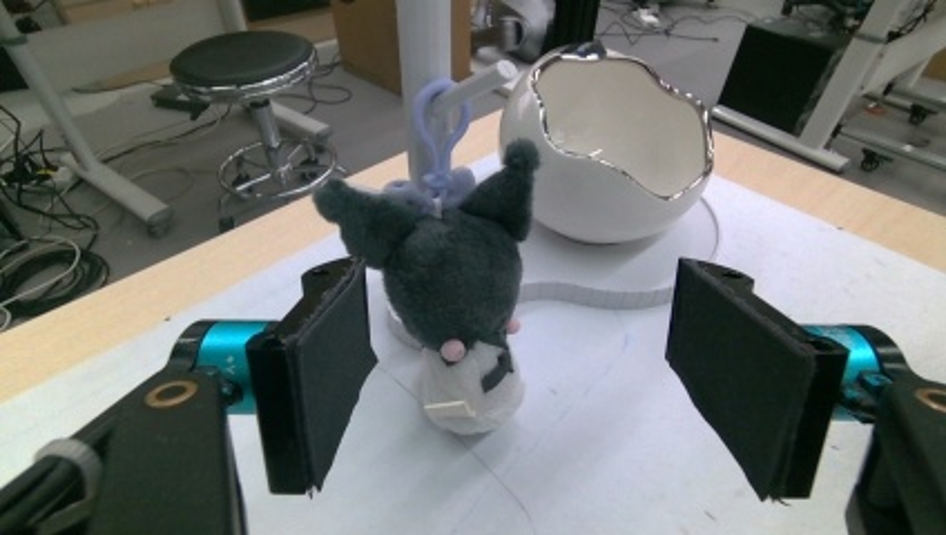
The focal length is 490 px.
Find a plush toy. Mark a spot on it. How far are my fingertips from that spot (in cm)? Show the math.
Where the fingertips would meet: at (514, 299), depth ≈ 11.4 cm
Plush toy: at (438, 239), depth ≈ 19.5 cm
Ahead = object depth − fingertip depth = 19.5 − 11.4 = 8.1 cm
Right of the fingertips ≈ -2.4 cm
Down from the fingertips ≈ -1.9 cm
Straight-line distance = √(ahead² + right² + down²) = √(8.1² + (-2.4)² + (-1.9)²) = 8.7 cm
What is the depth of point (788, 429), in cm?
7.1
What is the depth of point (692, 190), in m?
0.275
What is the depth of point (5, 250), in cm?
118.8
